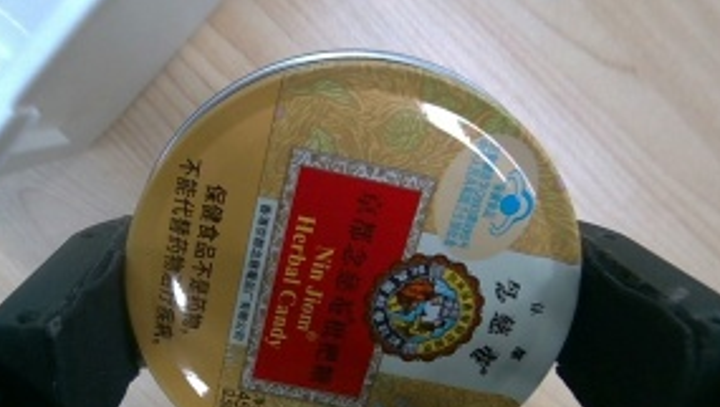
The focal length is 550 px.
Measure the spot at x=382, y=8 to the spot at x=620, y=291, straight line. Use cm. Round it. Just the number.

18

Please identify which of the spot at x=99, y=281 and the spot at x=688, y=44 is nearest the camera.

spot at x=99, y=281

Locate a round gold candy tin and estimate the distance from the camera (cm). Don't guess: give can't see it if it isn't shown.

x=352, y=261, 8 cm

